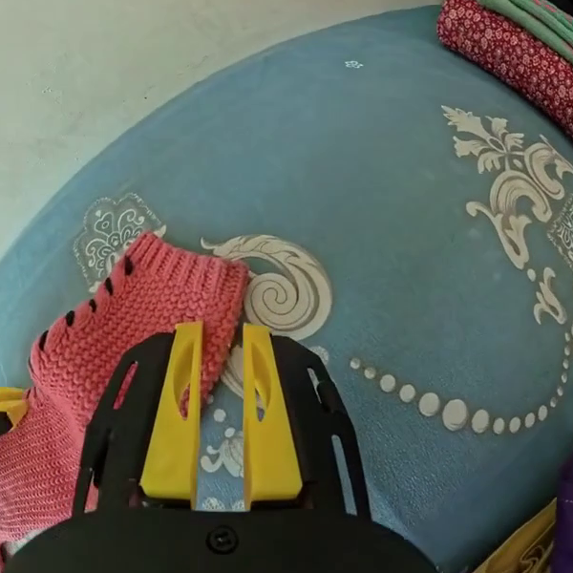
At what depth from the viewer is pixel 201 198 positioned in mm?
242

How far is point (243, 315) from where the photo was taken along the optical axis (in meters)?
0.19

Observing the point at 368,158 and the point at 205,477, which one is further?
the point at 368,158

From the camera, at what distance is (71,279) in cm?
22.9

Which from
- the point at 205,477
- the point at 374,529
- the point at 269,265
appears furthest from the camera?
the point at 269,265

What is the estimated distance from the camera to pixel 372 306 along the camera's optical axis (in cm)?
18.6

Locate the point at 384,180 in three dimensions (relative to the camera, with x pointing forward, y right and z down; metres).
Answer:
(0.225, 0.087, -0.093)

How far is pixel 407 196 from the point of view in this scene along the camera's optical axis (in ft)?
0.71

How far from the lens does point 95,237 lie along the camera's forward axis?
24.5cm

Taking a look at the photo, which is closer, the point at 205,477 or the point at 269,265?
the point at 205,477

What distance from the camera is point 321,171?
0.773 feet

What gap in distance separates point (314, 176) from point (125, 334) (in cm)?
20.5

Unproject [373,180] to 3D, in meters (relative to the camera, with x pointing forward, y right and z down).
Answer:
(0.226, 0.078, -0.092)

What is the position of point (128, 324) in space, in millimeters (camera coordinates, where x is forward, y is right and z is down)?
(176, -118, 26)

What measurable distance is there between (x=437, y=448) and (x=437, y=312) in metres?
0.09

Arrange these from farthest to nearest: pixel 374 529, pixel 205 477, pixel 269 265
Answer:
pixel 269 265 → pixel 205 477 → pixel 374 529

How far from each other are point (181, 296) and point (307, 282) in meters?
0.09

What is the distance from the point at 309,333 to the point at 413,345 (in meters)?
0.07

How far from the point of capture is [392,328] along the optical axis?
0.18m

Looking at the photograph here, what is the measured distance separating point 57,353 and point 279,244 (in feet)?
0.62

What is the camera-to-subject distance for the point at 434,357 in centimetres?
16.8

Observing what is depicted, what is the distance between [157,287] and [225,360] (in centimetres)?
7.9
